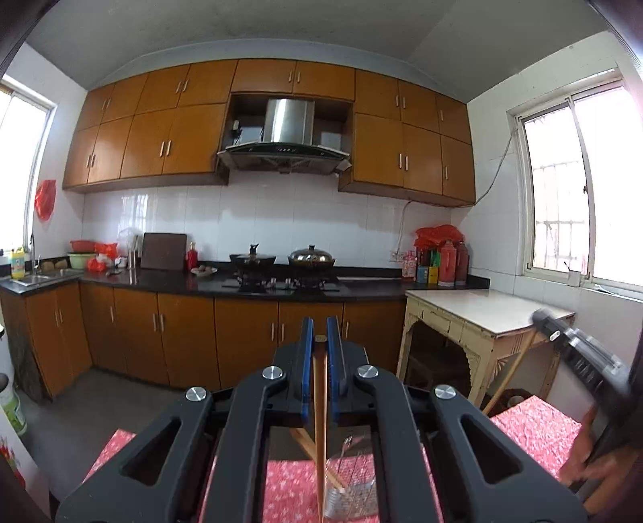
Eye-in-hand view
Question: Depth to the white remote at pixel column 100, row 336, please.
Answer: This photo doesn't show any white remote.

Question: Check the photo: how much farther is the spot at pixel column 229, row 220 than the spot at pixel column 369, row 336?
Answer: Close to 34 centimeters.

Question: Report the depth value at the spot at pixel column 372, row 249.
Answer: It's roughly 201 centimeters from the lens.

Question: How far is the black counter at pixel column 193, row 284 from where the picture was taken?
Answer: Around 139 centimeters.

